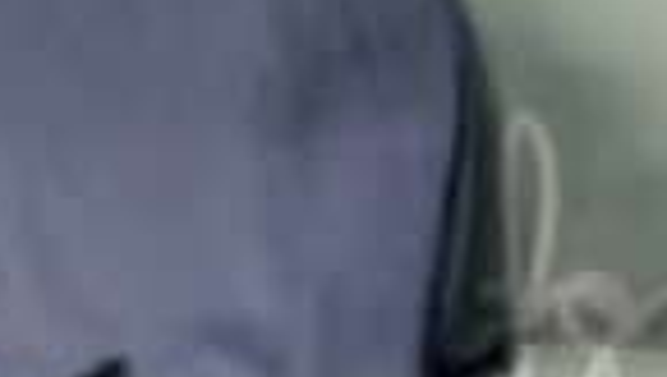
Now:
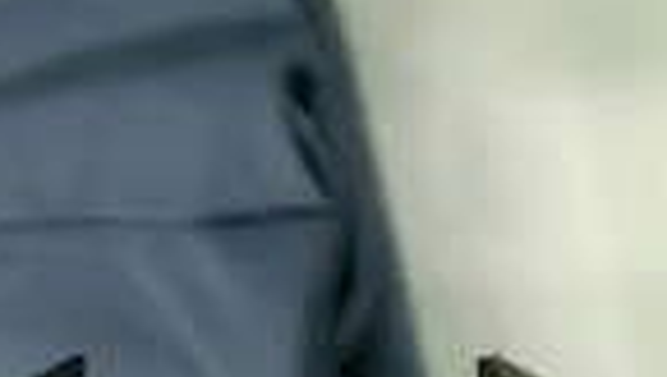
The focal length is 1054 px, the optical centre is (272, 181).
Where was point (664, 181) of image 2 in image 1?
out of view
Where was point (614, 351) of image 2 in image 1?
out of view
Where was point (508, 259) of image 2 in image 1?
out of view
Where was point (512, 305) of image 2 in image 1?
out of view
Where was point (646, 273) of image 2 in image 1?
out of view
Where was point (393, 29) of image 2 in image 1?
out of view
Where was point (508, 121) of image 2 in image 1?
out of view
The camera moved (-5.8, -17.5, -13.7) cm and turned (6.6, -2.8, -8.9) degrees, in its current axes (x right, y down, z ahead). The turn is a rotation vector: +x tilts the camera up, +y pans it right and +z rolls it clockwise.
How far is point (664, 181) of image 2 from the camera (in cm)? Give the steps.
Same point in image 1: out of view, so can't triangulate
Estimated depth ≈ 19.4 cm
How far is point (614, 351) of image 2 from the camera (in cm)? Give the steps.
Same point in image 1: out of view, so can't triangulate
Estimated depth ≈ 21.6 cm
